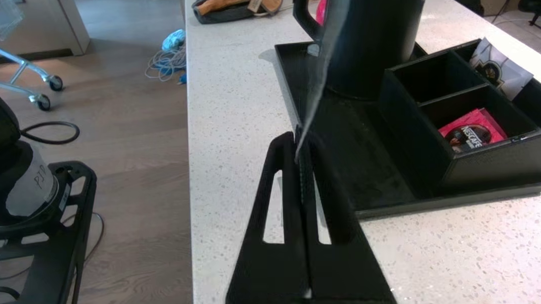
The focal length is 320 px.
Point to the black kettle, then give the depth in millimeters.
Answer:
(373,26), 412 millimeters

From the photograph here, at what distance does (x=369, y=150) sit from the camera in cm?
40.8

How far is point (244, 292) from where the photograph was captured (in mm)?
71

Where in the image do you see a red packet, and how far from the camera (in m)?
(473, 130), 0.355 m

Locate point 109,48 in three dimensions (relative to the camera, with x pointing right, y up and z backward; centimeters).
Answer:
(-121.4, 78.0, -245.9)

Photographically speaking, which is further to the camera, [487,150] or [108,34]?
[108,34]

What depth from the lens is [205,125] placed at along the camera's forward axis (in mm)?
457

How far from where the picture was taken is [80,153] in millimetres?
1653

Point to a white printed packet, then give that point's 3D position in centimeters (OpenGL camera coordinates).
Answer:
[499,66], at (26.0, 9.7, -36.8)

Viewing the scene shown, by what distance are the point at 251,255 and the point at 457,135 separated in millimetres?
356

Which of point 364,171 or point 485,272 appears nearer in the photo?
point 485,272

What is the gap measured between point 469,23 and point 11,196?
0.81 metres

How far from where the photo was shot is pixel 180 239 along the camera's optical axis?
4.142ft

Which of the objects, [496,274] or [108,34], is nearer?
[496,274]

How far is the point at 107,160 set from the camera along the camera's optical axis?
63.14 inches

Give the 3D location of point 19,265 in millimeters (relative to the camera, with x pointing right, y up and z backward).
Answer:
(-293, -133, -377)

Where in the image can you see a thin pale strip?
[320,62]

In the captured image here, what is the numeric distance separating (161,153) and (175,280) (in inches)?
26.48

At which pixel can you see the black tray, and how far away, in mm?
(397, 205), 332 mm

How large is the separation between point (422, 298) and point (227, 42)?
1.746ft

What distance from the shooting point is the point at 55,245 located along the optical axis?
38.2cm

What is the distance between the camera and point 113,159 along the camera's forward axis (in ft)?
5.27
